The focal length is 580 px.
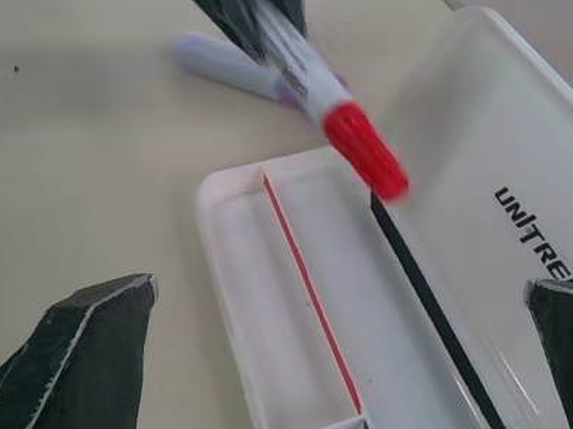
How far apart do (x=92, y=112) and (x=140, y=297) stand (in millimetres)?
268

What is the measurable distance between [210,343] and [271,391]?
0.035 meters

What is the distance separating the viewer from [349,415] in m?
0.216

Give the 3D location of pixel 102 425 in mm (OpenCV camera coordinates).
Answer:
(-24, 28, 75)

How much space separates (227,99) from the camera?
341mm

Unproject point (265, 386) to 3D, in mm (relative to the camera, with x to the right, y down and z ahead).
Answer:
(-8, 68, 225)

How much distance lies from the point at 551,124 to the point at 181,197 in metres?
0.174

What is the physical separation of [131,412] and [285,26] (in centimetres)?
18.2

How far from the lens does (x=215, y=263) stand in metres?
0.258

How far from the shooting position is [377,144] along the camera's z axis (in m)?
0.213

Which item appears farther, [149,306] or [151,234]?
[151,234]

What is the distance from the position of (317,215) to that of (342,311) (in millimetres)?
53

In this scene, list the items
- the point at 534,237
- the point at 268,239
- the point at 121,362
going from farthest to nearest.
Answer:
the point at 268,239 > the point at 534,237 > the point at 121,362

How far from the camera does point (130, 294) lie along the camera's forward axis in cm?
8.7

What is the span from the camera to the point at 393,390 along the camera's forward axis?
223 mm

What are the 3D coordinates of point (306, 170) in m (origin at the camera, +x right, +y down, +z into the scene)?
(0.011, -0.022, 0.295)

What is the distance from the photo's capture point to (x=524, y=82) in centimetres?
22.4

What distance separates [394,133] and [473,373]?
117mm

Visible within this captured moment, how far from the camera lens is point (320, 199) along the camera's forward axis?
28.3cm

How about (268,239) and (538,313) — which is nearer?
(538,313)

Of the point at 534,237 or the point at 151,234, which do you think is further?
the point at 151,234

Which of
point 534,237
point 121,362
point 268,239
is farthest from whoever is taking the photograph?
point 268,239

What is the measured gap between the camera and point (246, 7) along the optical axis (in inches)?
9.09
